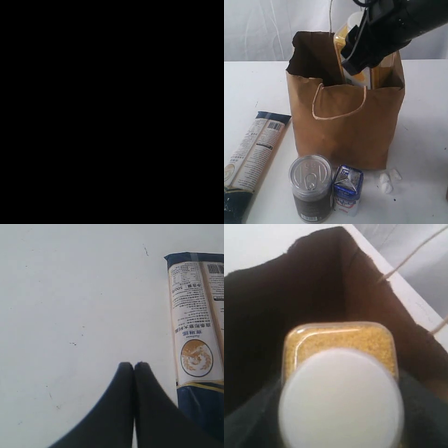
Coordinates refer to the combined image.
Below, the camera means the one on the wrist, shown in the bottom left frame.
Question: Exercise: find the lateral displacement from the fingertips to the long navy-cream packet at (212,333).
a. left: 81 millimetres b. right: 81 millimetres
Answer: b.

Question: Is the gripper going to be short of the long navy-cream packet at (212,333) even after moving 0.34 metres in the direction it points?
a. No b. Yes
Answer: a.

